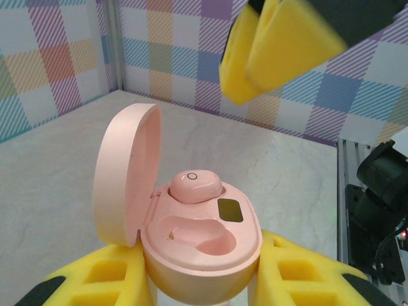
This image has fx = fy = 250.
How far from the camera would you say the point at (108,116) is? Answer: about 696 mm
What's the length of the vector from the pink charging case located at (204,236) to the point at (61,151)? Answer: about 563 mm
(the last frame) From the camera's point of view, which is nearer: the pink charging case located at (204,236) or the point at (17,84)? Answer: the pink charging case located at (204,236)
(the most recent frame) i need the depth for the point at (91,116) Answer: about 690 mm
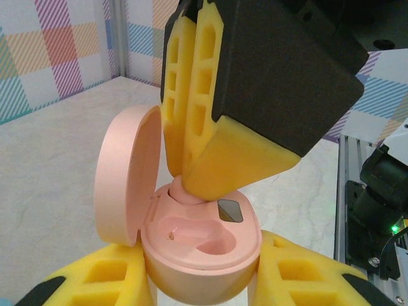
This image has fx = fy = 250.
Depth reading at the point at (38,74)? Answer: about 624 mm
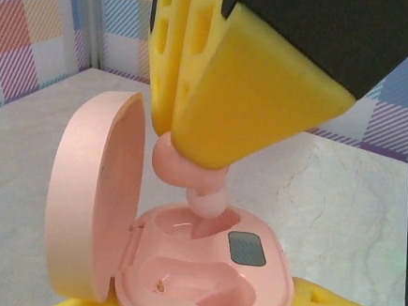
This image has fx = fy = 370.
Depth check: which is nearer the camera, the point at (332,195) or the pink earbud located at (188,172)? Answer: the pink earbud located at (188,172)
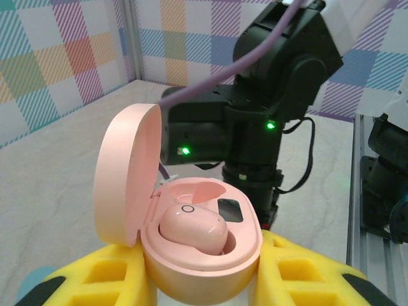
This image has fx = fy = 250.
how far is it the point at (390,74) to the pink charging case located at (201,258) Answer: about 738 mm
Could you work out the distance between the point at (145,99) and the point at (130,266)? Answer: about 741 mm
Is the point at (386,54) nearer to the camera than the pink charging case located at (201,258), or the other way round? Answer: the pink charging case located at (201,258)
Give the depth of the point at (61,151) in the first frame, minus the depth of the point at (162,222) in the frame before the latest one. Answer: 451 mm
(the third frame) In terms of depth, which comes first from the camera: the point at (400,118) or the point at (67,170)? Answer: the point at (67,170)
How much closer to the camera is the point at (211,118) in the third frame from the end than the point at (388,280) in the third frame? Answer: 350 mm
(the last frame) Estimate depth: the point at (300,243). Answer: about 359 mm
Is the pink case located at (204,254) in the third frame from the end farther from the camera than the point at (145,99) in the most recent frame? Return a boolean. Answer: false
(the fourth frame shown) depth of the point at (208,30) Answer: about 749 mm
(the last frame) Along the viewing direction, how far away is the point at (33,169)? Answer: about 498 mm
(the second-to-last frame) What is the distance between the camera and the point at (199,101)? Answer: about 77 mm
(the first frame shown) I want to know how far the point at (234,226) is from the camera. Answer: about 81 mm
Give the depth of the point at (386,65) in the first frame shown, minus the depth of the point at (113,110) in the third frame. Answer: 490 mm
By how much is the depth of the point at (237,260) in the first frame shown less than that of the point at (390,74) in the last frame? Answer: 533 mm
